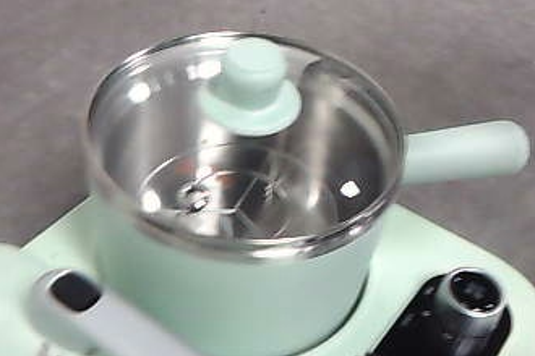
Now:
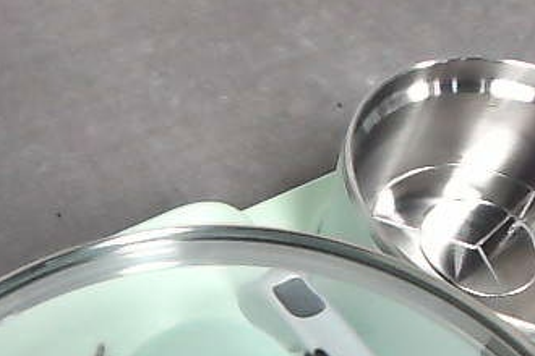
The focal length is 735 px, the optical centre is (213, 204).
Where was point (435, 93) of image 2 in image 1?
[155, 89]
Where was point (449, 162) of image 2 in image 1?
[191, 148]
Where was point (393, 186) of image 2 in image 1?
[151, 184]
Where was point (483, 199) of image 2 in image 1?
[230, 170]
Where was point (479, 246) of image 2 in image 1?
[237, 208]
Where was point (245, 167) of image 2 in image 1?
[22, 212]
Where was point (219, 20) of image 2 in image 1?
out of view
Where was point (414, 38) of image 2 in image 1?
hidden
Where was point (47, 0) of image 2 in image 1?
out of view
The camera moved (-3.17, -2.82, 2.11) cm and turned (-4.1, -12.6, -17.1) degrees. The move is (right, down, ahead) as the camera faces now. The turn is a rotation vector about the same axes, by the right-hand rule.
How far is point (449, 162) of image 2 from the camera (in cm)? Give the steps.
Match in image 1: (191, 148)
Lens distortion: small
Without the rotation = (191, 148) rotated by (4.1, 12.6, 17.1) degrees = (379, 114)
Shift in x = 379 - 449 = -70 px
Pixels from centre = 379 - 213 = 166 px
Depth = (focal length * move right - pixels from centre * move ahead) / shift = (735 * (-3.17) - 166 * 2.11) / (-70) = (-2329.95 - 350.26) / (-70) = -2680.21 / (-70) = 38.3 cm
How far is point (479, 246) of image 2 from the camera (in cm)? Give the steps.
Match in image 1: (237, 208)
Lens distortion: small
Without the rotation = (237, 208) rotated by (4.1, 12.6, 17.1) degrees = (406, 187)
Shift in x = 406 - 479 = -73 px
Pixels from centre = 406 - 213 = 193 px
Depth = (focal length * move right - pixels from centre * move ahead) / shift = (735 * (-3.17) - 193 * 2.11) / (-73) = (-2329.95 - 407.23) / (-73) = -2737.18 / (-73) = 37.5 cm
